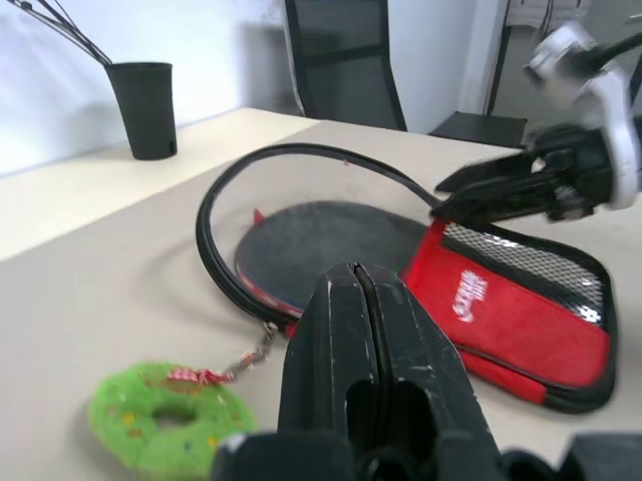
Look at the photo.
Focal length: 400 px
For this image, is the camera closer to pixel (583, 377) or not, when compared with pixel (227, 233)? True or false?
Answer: true
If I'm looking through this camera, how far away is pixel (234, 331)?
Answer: 10.3 inches
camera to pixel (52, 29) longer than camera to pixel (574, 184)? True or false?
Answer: true
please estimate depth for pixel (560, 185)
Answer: 9.3 inches
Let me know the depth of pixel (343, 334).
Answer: 2.6 inches
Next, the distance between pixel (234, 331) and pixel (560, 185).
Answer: 8.7 inches
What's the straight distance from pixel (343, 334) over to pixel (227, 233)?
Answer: 11.4 inches
